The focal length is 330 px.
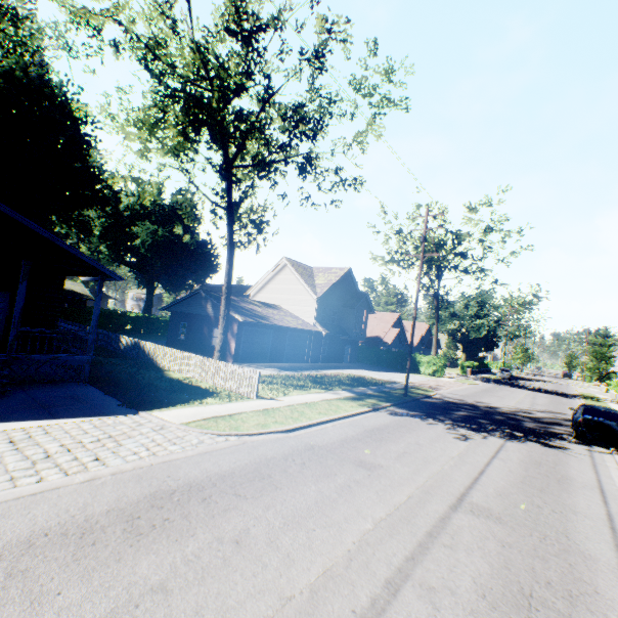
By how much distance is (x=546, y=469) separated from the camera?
10.5 m

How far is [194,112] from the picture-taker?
1436 cm

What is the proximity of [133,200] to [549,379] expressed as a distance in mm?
89125

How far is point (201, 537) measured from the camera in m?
4.92

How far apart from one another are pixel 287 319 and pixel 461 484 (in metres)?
24.1

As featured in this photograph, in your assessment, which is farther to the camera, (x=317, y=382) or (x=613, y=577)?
(x=317, y=382)

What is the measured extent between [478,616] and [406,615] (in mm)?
982

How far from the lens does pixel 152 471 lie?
673 cm

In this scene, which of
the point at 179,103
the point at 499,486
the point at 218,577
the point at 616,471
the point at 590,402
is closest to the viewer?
the point at 218,577

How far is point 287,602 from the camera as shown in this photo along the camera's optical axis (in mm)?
3987

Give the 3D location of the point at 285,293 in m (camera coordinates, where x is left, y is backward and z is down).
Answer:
(2.62, -36.91, -1.74)

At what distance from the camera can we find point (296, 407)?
1365 cm

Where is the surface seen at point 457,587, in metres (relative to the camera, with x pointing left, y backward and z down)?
(-2.12, -4.64, 3.99)

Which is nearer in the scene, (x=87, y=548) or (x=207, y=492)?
(x=87, y=548)

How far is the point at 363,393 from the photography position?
19.6 m

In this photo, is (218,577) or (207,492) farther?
(207,492)

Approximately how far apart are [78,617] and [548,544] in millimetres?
7567

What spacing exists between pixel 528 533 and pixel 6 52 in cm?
4051

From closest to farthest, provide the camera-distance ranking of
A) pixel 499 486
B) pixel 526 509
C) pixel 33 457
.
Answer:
pixel 33 457
pixel 526 509
pixel 499 486

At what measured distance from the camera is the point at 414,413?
1622 centimetres

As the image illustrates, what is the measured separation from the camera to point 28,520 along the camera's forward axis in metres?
4.76

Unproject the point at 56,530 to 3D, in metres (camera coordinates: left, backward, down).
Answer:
(3.65, -4.63, 3.21)

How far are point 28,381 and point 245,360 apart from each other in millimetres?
15628
